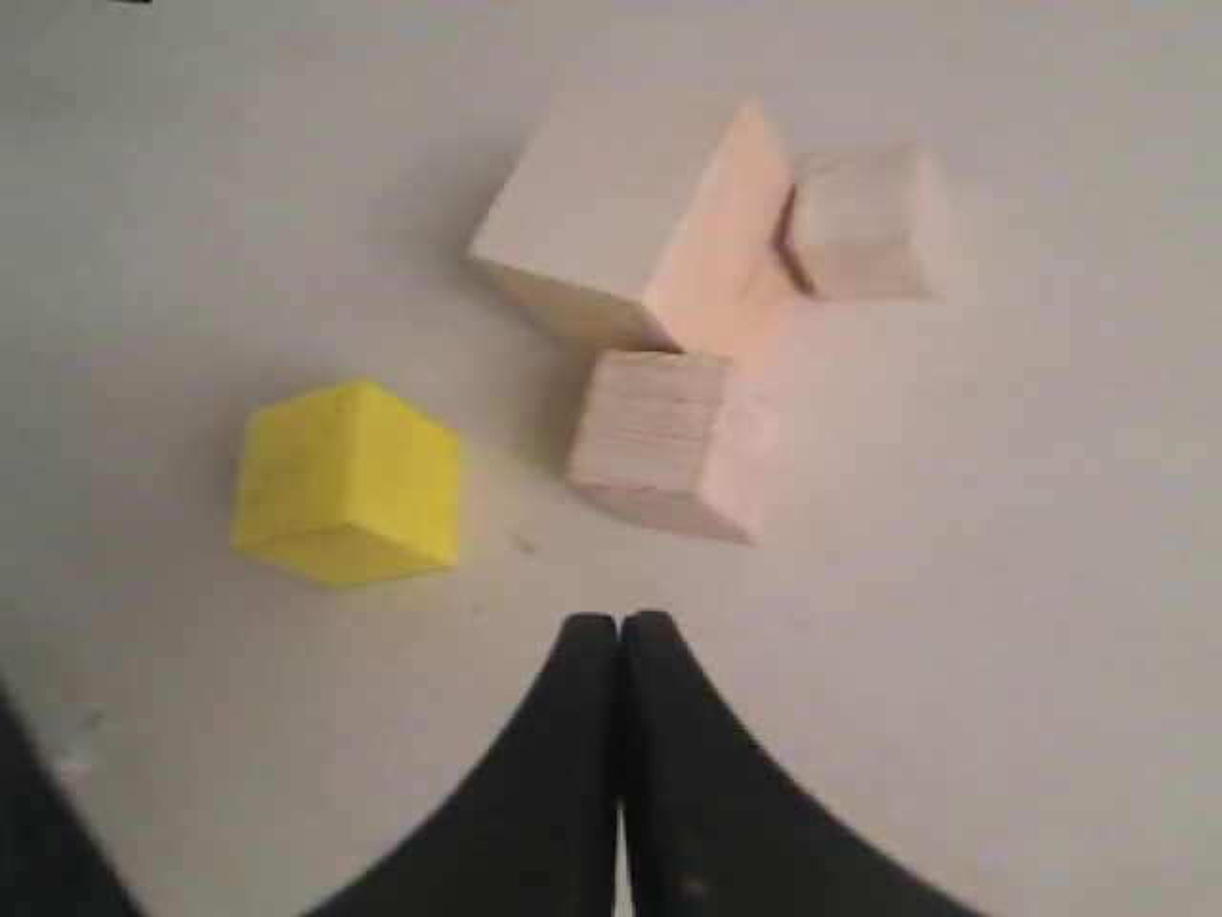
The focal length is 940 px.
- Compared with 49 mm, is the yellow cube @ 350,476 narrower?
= no
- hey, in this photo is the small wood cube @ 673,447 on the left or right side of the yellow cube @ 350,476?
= right
